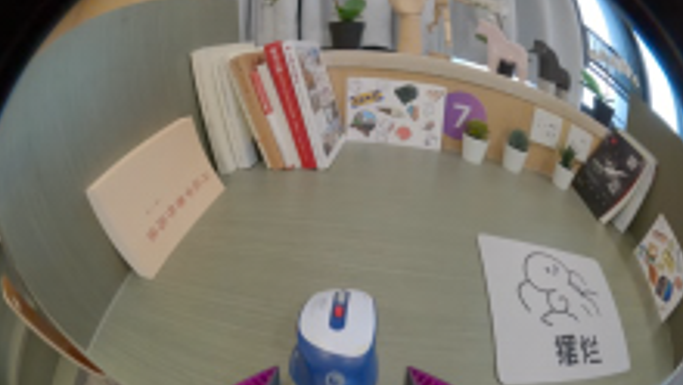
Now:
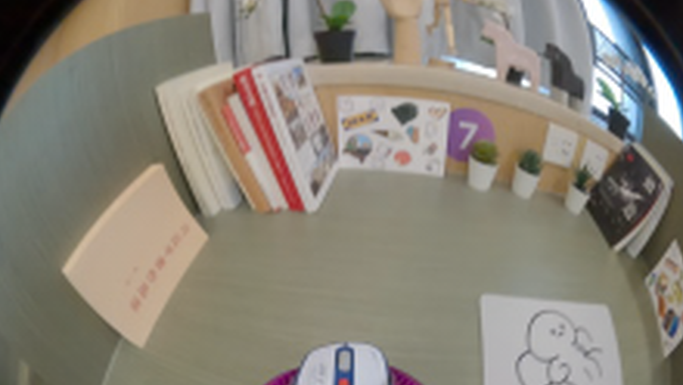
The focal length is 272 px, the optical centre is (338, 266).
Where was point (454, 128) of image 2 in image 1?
[450, 109]
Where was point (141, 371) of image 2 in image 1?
[148, 299]
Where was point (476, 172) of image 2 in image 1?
[469, 147]
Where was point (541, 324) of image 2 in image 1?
[536, 262]
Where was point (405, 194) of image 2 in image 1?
[406, 161]
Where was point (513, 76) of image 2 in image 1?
[504, 69]
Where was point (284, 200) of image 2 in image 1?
[298, 158]
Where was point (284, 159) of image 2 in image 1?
[302, 120]
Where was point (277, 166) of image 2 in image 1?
[295, 126]
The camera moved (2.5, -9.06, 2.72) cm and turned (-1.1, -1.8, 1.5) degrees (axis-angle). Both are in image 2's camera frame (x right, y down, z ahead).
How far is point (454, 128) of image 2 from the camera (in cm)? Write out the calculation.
Same point in image 1: (450, 109)
Lens distortion: too large to triangulate
Depth ≈ 43.5 cm
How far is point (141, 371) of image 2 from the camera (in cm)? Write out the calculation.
Same point in image 1: (148, 299)
Lens distortion: too large to triangulate
Depth ≈ 25.4 cm
